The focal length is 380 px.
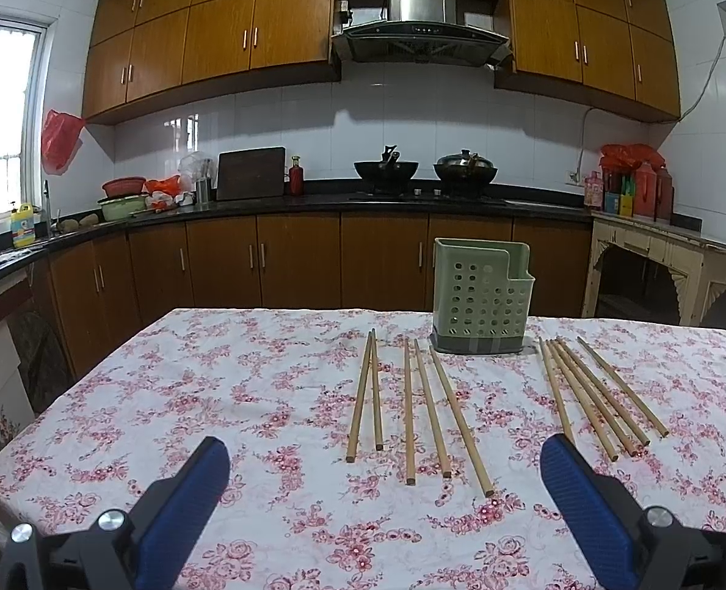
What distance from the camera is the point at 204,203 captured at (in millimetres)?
2043

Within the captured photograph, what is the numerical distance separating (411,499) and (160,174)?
255.4 centimetres

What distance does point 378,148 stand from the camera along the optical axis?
2.04m

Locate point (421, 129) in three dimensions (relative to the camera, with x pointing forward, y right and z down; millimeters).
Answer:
(1993, 316, -959)

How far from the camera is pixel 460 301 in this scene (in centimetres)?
46.8

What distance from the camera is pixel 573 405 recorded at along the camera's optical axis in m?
0.36

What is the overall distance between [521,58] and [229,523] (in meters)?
2.07

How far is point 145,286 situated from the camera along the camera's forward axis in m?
1.76

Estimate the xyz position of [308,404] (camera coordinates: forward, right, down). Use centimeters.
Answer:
(37.5, -5.7, 11.3)

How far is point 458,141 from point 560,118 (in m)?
0.68

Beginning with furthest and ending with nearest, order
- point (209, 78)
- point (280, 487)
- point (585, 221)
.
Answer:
point (209, 78), point (585, 221), point (280, 487)

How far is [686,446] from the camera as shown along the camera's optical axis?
25.7 centimetres

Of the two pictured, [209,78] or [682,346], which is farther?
[209,78]

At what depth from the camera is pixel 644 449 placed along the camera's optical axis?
0.876 ft

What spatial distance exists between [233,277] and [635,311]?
1.76 metres

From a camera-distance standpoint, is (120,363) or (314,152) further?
(314,152)

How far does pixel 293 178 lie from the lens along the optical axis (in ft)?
6.76

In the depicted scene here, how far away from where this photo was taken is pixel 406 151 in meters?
2.03

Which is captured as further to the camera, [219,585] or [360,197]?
[360,197]

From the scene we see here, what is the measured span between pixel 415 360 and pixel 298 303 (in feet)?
4.31

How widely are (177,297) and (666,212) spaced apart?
9.073ft

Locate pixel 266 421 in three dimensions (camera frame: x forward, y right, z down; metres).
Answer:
(0.344, -0.096, 0.122)

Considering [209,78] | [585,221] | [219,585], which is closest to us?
[219,585]
